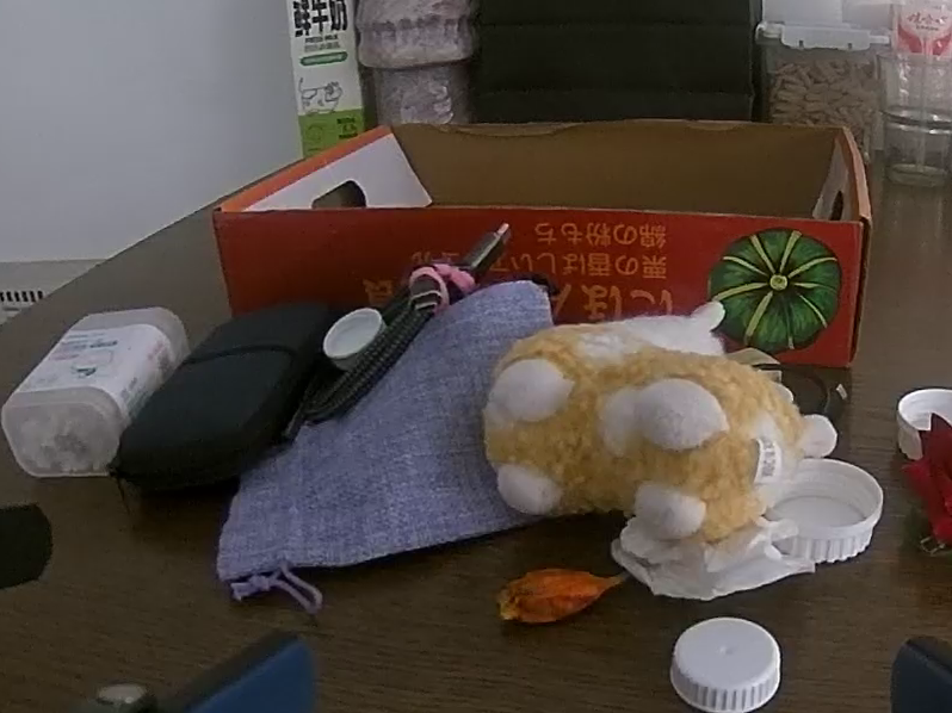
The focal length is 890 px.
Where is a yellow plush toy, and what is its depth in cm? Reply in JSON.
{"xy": [634, 417], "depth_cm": 25.5}
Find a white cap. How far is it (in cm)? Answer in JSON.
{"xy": [725, 665], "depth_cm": 23.3}
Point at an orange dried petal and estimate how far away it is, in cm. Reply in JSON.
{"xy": [546, 595], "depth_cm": 26.0}
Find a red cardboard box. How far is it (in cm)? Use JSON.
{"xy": [772, 224], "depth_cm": 37.5}
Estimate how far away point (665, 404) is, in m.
0.247
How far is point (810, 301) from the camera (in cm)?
39.1
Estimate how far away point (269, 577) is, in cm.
27.6
